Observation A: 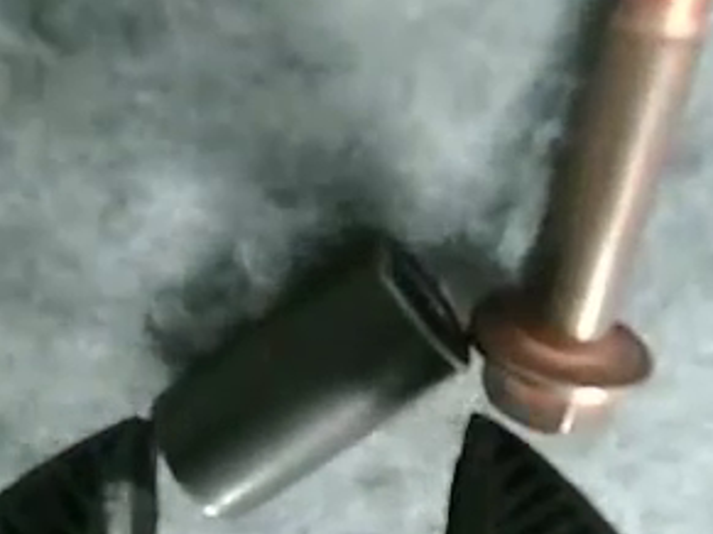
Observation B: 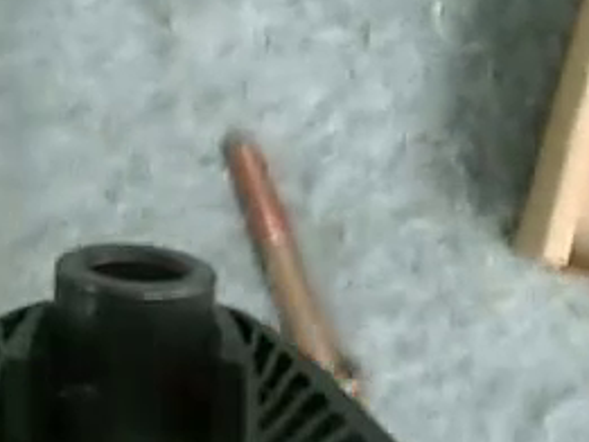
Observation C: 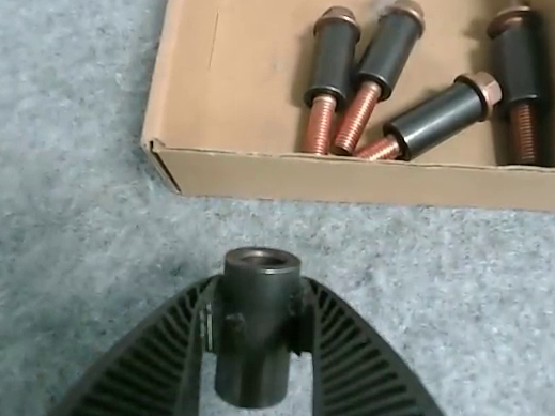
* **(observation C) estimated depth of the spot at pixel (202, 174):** 16.8 centimeters.
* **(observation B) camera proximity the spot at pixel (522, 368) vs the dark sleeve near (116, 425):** The dark sleeve near (116, 425).
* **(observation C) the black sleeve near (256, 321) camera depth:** 11.5 centimeters.
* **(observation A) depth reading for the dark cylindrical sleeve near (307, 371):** 12.4 centimeters.
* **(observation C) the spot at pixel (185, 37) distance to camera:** 17.4 centimeters.
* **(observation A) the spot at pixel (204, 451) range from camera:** 12.7 centimeters.
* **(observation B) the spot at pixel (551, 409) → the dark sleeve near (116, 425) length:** 17.1 centimeters.
